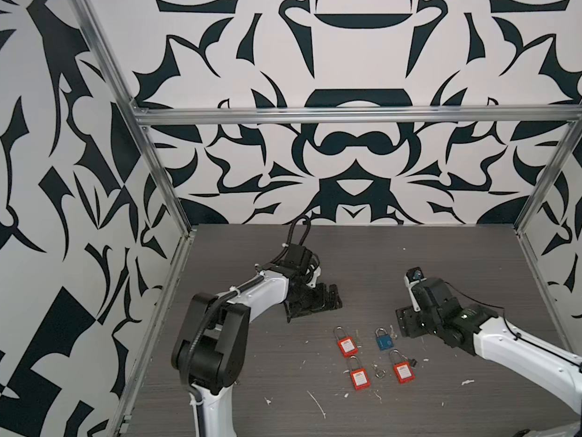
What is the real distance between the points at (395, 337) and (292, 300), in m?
0.317
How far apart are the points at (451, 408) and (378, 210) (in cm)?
67.7
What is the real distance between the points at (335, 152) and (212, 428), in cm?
80.9
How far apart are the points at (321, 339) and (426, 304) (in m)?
0.374
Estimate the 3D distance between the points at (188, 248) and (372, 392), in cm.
79.8
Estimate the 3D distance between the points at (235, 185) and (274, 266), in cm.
52.1
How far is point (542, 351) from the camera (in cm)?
51.7
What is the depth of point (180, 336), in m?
0.537
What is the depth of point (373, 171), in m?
1.127
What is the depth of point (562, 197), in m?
1.080
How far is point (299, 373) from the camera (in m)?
0.909
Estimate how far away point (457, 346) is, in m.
0.617
